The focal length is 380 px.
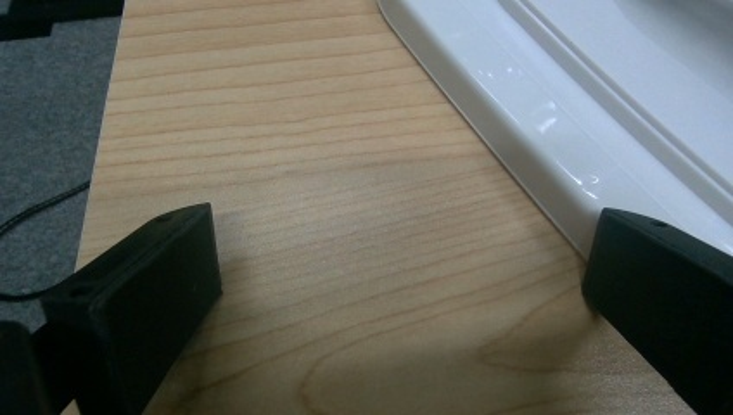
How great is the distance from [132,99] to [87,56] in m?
1.100

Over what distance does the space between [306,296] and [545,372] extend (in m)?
0.062

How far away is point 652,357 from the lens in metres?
0.068

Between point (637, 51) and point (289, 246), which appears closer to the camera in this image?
point (289, 246)

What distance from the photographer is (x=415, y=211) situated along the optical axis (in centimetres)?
10.8

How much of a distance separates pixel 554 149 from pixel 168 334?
95 millimetres

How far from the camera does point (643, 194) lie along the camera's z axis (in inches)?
3.48

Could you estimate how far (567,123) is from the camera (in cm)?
9.7

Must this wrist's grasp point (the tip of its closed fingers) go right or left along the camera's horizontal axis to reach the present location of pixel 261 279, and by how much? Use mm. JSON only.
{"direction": "left", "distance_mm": 37}

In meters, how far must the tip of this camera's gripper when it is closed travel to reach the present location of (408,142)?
0.028

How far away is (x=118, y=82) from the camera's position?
0.415ft

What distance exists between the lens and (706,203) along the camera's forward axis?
0.313 feet

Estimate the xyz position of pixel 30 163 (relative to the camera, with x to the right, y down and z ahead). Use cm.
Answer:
(-73.0, -9.7, 80.8)

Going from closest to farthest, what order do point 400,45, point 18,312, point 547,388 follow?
point 547,388 < point 400,45 < point 18,312

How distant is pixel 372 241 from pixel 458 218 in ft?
0.084

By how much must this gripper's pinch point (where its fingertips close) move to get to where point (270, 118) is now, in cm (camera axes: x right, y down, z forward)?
(-4.1, -3.6, 0.7)

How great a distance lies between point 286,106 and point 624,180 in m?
0.098

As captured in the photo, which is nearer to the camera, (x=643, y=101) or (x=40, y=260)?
(x=643, y=101)

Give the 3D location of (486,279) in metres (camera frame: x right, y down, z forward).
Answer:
(0.032, 0.019, 0.100)

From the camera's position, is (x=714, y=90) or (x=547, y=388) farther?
(x=714, y=90)

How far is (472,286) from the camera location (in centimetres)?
9.9

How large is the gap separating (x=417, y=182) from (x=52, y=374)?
8.9 centimetres

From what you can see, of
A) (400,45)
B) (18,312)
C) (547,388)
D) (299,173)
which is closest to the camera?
(547,388)

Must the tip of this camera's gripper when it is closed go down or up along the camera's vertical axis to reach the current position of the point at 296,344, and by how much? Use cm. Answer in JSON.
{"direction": "down", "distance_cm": 2.7}

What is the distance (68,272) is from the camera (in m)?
0.710

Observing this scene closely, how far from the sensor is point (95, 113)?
87.1 cm

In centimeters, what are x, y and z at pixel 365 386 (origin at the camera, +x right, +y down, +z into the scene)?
(0.0, 4.3, 8.9)
